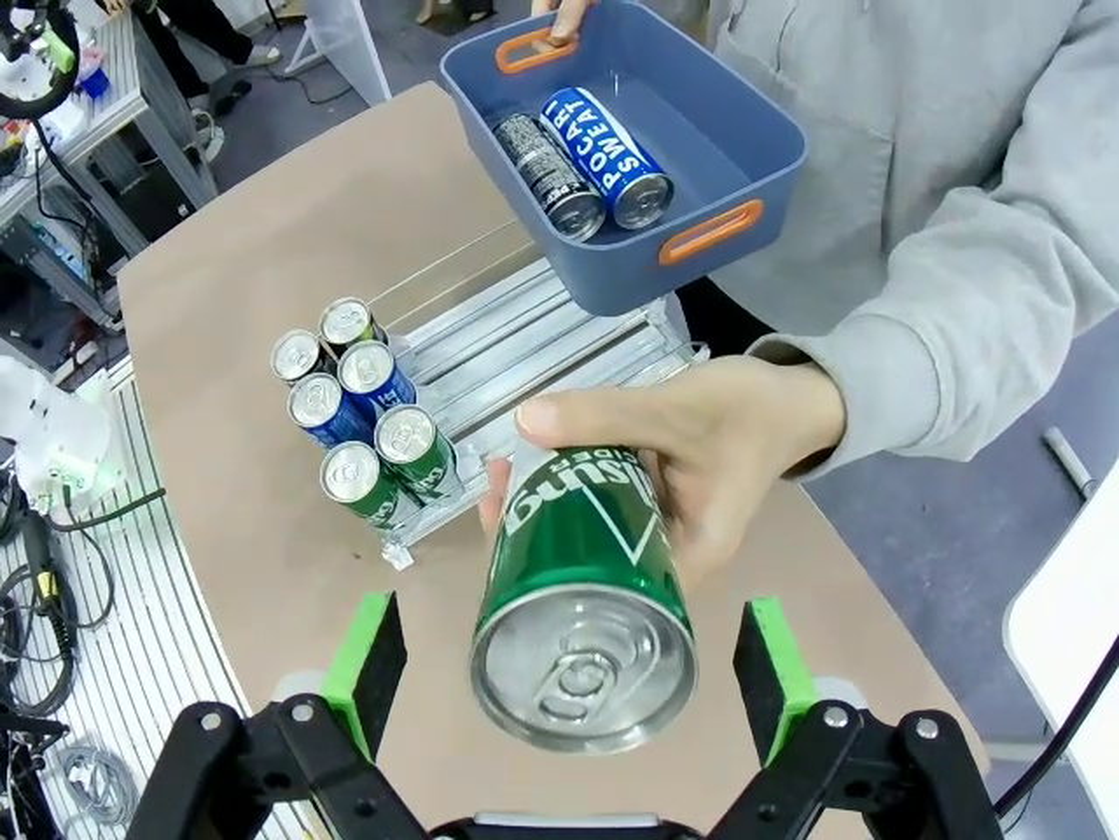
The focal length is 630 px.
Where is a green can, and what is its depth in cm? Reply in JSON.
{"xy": [352, 476], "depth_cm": 48.8}
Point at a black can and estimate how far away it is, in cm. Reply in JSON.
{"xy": [572, 205], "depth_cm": 41.7}
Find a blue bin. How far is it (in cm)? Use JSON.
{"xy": [728, 147], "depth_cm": 45.6}
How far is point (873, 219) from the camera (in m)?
0.464
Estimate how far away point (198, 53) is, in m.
2.197
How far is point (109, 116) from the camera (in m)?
1.230
